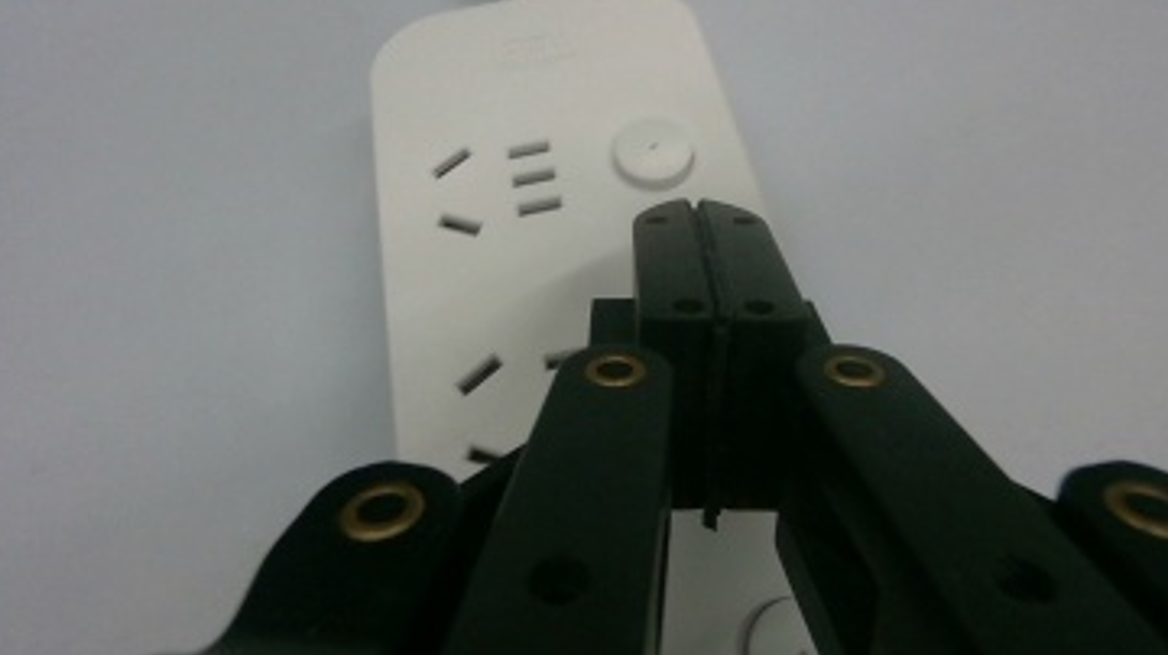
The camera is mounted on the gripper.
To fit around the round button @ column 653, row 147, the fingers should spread 0.014 m.
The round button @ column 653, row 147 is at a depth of 0.131 m.
